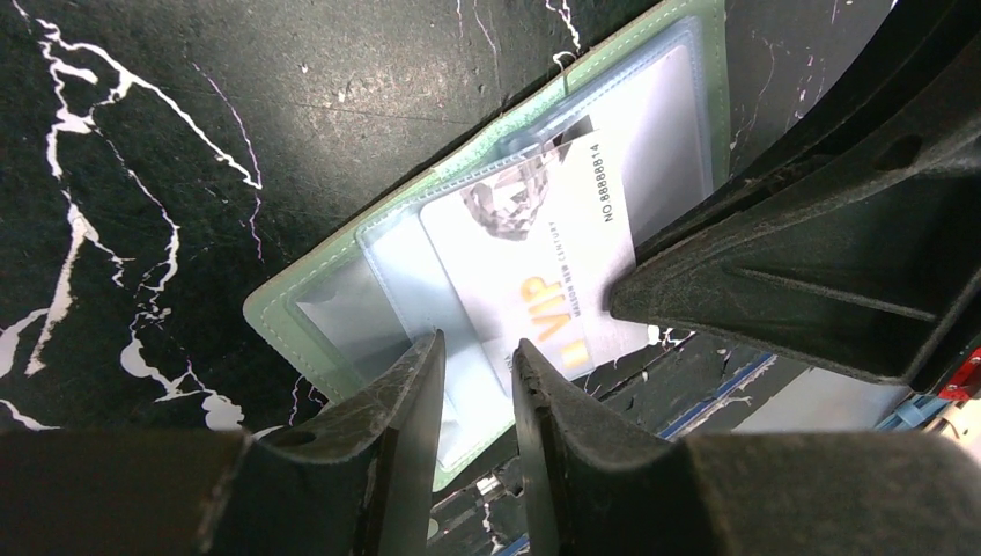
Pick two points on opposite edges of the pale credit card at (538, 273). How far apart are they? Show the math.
Real size ~ 5.4 cm
Edges: (464, 307), (629, 232)
Size in pixels = sqrt((629 - 464)**2 + (307 - 232)**2) = 181 px
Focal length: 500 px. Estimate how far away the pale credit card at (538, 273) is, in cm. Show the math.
Depth = focal length * real size / size in pixels = 500 * 5.4 / 181 = 14.9 cm
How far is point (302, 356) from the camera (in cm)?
13.1
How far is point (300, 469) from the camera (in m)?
0.04
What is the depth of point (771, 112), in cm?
20.0
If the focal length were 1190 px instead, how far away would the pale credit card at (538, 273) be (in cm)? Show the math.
Depth = focal length * real size / size in pixels = 1190 * 5.4 / 181 = 35.5 cm
